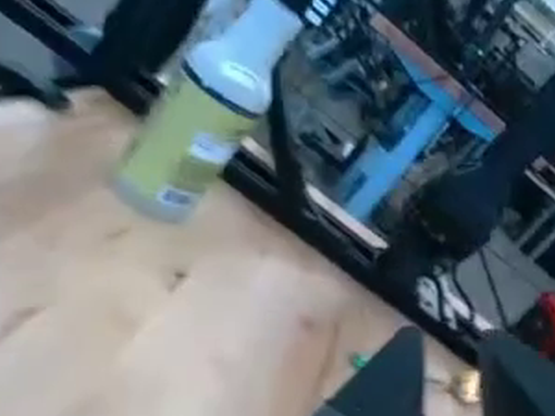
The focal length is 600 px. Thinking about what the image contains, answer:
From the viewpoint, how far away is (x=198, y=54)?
46.3 centimetres

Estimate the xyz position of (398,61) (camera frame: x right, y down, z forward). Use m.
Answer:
(0.437, -0.522, 2.150)

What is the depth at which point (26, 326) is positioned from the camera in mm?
329

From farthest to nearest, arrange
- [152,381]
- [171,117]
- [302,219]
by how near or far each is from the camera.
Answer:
[302,219] > [171,117] > [152,381]

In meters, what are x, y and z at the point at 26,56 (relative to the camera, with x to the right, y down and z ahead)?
(-0.222, -0.136, 0.613)

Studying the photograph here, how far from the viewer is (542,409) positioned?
0.07 m

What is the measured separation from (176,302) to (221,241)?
121 mm

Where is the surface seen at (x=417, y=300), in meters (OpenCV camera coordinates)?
(0.156, 0.103, 0.653)

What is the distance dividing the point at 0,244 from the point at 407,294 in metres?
0.41

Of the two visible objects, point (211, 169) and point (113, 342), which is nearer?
point (113, 342)

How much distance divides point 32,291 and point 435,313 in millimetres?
431

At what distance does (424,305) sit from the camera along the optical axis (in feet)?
2.13

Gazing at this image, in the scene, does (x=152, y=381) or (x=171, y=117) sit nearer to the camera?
(x=152, y=381)

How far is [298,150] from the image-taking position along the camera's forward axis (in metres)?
0.63

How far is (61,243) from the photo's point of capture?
404 millimetres

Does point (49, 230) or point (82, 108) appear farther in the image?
point (82, 108)

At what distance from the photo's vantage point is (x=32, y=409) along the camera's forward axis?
28.8cm

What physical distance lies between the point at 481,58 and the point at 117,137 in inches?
71.93

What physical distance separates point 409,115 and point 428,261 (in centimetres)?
169.4

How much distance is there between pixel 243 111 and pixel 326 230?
0.22m

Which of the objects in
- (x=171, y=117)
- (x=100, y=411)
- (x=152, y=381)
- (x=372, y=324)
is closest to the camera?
(x=100, y=411)

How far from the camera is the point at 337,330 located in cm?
52.9

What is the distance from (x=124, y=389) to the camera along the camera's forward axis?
0.33 meters
